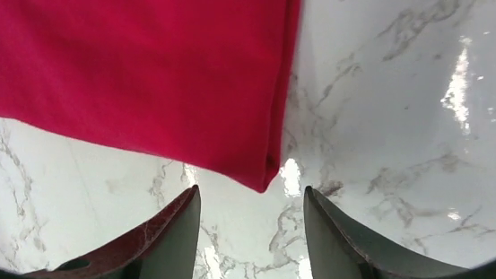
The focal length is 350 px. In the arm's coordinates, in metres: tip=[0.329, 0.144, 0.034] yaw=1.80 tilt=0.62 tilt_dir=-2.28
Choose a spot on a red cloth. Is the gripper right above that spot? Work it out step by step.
Red cloth: pixel (141, 41)
Where the gripper would land: (257, 189)
Error right in the image ≈ -0.054 m
Error up in the image ≈ 0.062 m
Image right, in the arm's axes = (cos(yaw), sin(yaw)) = (cos(1.80), sin(1.80)) = (-0.227, 0.974)
Image up, in the arm's axes = (-sin(yaw), cos(yaw)) = (-0.974, -0.227)
Move = error right × image right + error up × image up = -0.054 × (-0.227, 0.974) + 0.062 × (-0.974, -0.227) = (-0.048, -0.067) m
Target = tip + move = (0.329, 0.144) + (-0.048, -0.067) = (0.281, 0.077) m
Distance to move = √((-0.048)² + (-0.067)²) = 0.082 m
Lined up (within 0.02 m)? 0.082 ≥ 0.02, so no
